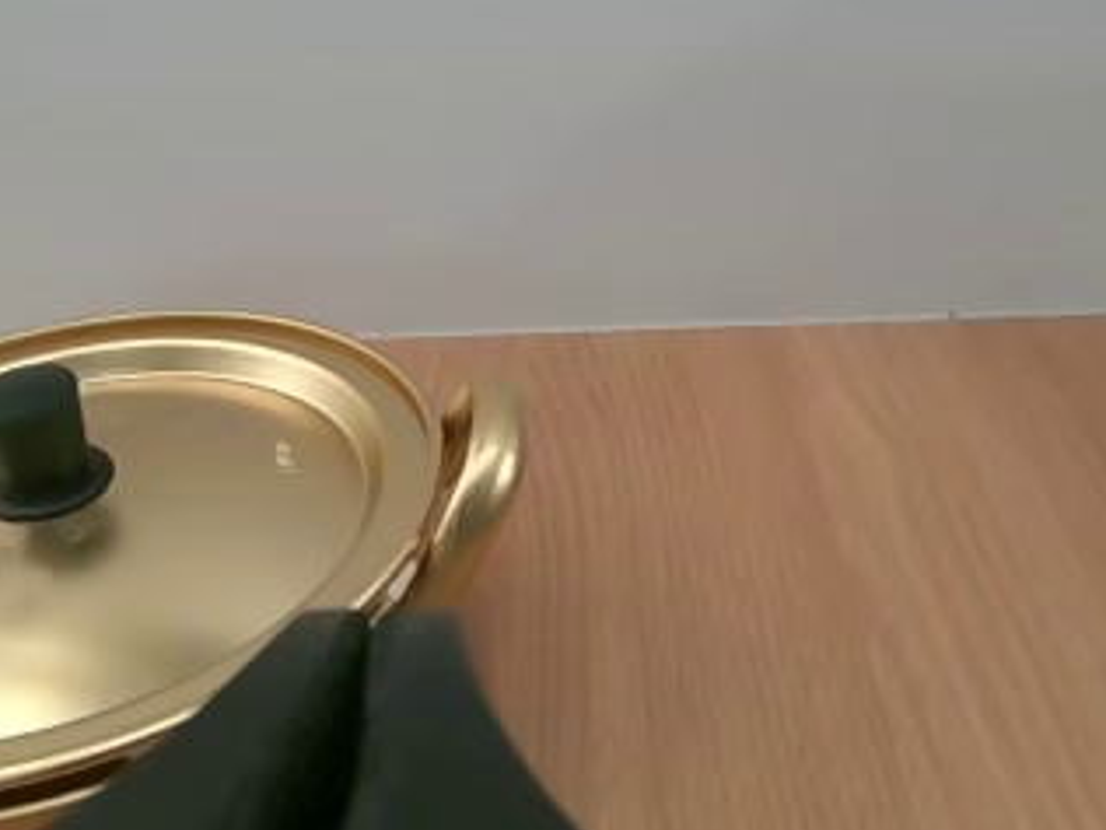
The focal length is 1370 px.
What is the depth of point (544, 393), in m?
0.466
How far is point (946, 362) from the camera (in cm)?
46.9
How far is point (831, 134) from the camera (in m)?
0.466
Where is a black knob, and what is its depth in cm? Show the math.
Position in the image: (36, 443)
Edges: (11, 369), (59, 516)
Apparent span = √((59 − 11)² + (516 − 369)²) = 155 px
True span ≈ 3.1 cm
Depth = focal length × true span ÷ apparent span = 1370 × 3.1 ÷ 155 = 27.4 cm
